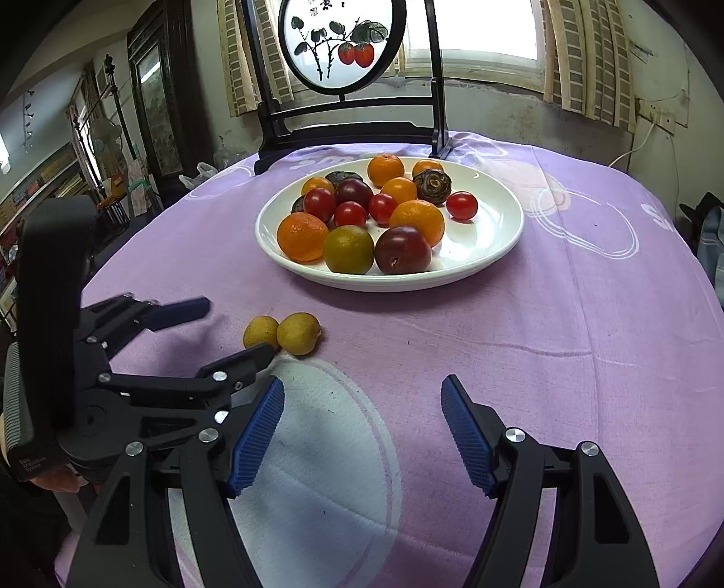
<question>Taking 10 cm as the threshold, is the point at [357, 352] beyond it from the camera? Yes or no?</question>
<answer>Yes.</answer>
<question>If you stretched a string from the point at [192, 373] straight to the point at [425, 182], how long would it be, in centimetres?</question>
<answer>27.9 cm.</answer>
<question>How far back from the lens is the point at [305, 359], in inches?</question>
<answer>6.9 in.</answer>
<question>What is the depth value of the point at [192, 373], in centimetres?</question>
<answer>17.6 cm.</answer>
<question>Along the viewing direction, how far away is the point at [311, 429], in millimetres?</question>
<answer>143 mm.</answer>
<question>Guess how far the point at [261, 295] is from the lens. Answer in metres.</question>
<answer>0.222 m.</answer>
